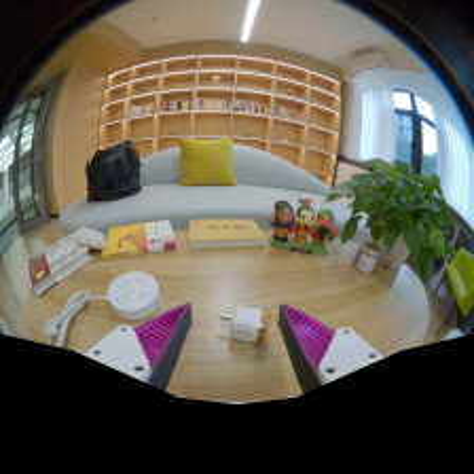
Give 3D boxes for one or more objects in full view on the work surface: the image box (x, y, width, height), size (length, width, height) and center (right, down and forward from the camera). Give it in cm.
1. white plug adapter: [231, 307, 31, 36], [3.9, 3.5, 5.1], [1.2, 13.3, 25.0] cm
2. white round power strip: [108, 271, 53, 49], [9.8, 9.5, 3.1], [-18.3, 10.9, 28.2] cm

